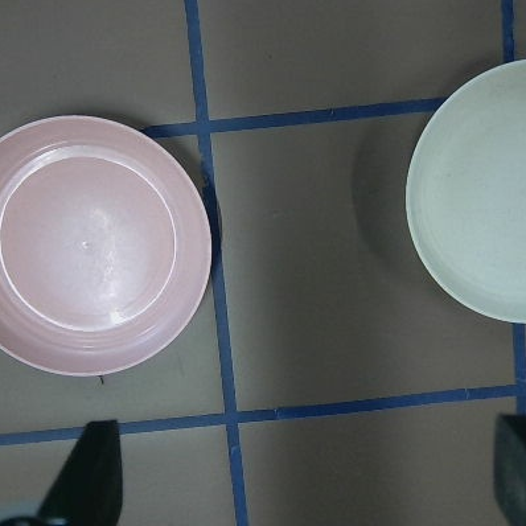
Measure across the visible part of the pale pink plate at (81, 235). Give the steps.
Actual size ≈ 20.4 cm
Edge pixels: (78, 116), (78, 374)
Apparent size = 374 − 116 = 258 px
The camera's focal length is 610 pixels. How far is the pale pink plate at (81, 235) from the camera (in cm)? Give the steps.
Depth = focal length × actual size / apparent size = 610 × 20.4 / 258 = 48.2 cm
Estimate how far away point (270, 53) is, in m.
0.476
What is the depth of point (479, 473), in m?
0.520
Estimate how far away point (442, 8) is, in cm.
47.3
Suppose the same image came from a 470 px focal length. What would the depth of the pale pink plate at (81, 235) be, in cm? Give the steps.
Depth = focal length × actual size / apparent size = 470 × 20.4 / 258 = 37.2 cm
